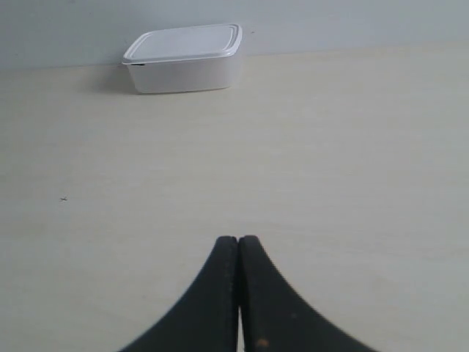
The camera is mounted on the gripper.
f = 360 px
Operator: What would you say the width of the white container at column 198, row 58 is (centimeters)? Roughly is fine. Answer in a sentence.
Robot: The span of the white container at column 198, row 58 from edge to edge is 18 centimeters.
